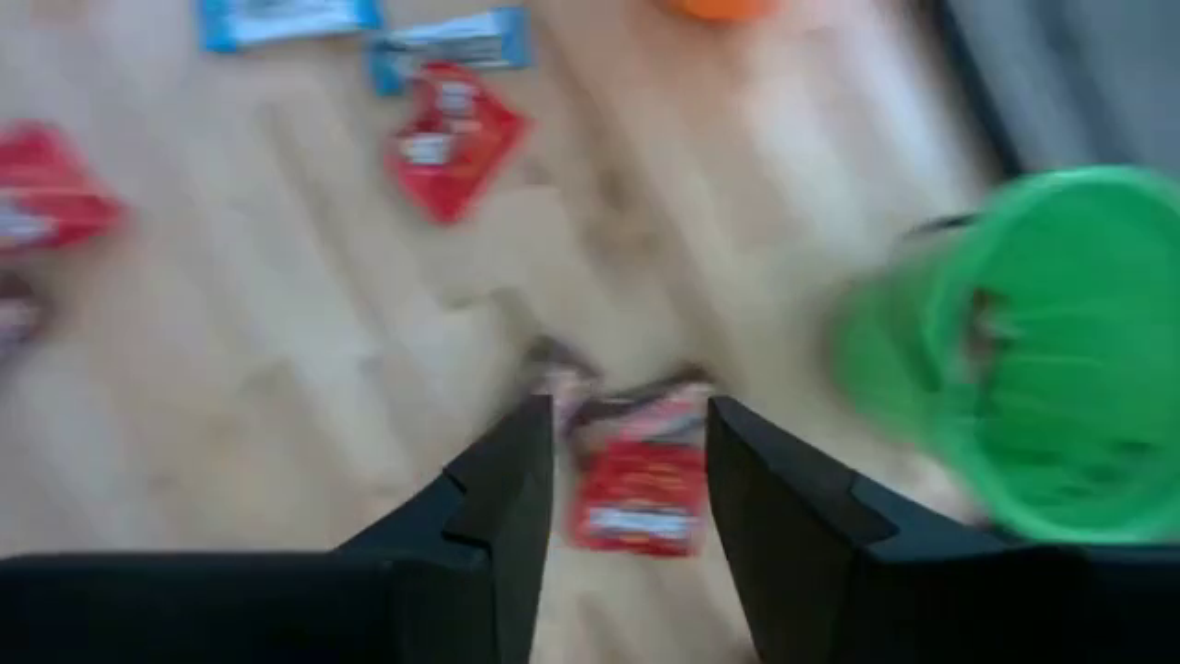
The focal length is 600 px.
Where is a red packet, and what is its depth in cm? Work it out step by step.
Location: (635, 489)
Edge pixels: (636, 551), (645, 444)
Size in the image = √((645 − 636)² + (551 − 444)²) = 107 px
Real size ≈ 6.4 cm
Distance from the camera = focal length × real size / size in the image = 600 × 6.4 / 107 = 35.9 cm
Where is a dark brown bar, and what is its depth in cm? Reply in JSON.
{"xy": [561, 369], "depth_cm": 33.5}
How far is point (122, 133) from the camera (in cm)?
32.2
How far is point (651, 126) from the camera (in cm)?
36.7
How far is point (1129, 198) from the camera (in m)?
0.267
